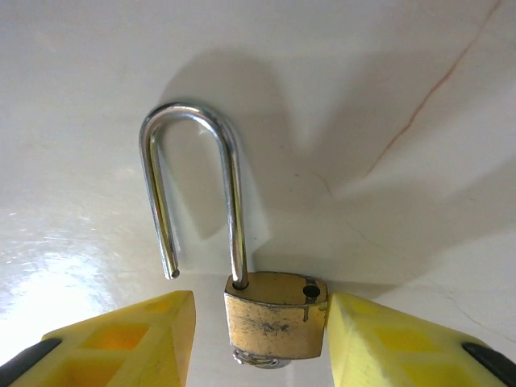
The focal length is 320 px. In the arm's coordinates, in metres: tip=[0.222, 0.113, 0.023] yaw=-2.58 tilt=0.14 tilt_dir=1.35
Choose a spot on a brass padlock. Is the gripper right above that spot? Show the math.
Brass padlock: at (276, 325)
Spot straight below the gripper: (260, 307)
Offset right in the picture ≈ 0.005 m
Offset up in the picture ≈ -0.002 m
Picture right, in the arm's axes = (cos(yaw), sin(yaw)) = (cos(-2.58), sin(-2.58)) = (-0.846, -0.533)
Picture up, in the arm's axes = (-sin(yaw), cos(yaw)) = (0.533, -0.846)
Move = offset right · picture right + offset up · picture up = 0.005 · (-0.846, -0.533) + (-0.002) · (0.533, -0.846) = (-0.005, -0.001) m
Goal = tip + move = (0.222, 0.113) + (-0.005, -0.001) = (0.217, 0.112) m
Length of the move = √((-0.005)² + (-0.001)²) = 0.005 m
Lined up (within 0.02 m)? 0.005 < 0.02, so yes
